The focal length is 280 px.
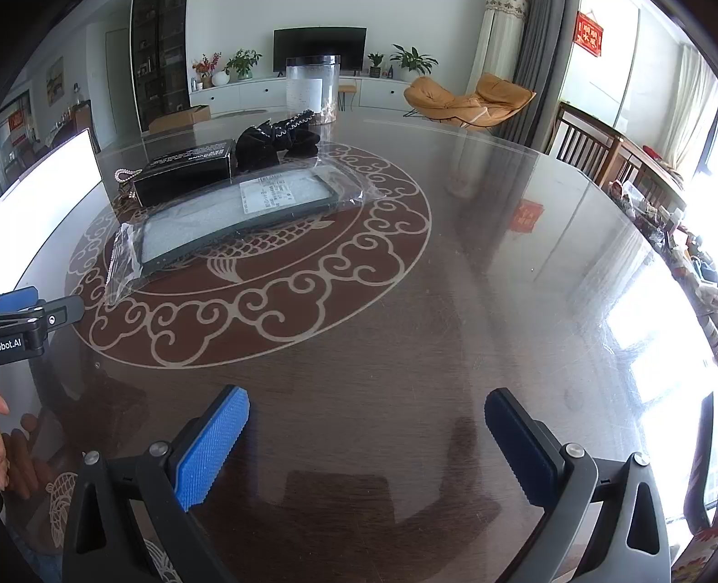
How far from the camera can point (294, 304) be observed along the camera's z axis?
0.148 metres

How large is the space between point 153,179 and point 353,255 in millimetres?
210

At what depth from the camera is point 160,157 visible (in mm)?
220

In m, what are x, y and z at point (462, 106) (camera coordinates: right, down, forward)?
(0.638, -1.169, 1.384)

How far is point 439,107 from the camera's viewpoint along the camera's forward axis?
4.869ft

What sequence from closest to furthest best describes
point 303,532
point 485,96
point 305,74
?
point 303,532 → point 305,74 → point 485,96

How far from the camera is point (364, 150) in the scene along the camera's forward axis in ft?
1.015

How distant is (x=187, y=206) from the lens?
0.190 metres

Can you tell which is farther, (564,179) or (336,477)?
(564,179)

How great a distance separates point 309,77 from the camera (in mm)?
323

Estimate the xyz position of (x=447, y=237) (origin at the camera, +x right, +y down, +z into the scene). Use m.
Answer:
(0.066, -0.041, 0.200)

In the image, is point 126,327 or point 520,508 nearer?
point 520,508

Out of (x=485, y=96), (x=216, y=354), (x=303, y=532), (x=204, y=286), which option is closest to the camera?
(x=303, y=532)

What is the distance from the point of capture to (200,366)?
4.66 inches

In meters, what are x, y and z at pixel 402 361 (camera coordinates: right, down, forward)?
(0.021, 0.033, 0.130)

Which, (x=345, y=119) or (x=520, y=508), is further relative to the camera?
(x=345, y=119)

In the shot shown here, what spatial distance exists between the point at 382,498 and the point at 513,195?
316mm

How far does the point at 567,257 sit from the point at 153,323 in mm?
328

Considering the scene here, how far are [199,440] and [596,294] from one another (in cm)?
28.3

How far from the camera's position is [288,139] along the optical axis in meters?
0.253

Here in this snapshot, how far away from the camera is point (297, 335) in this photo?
0.135 metres

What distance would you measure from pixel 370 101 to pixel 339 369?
2836 millimetres

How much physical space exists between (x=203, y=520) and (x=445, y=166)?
1.232ft
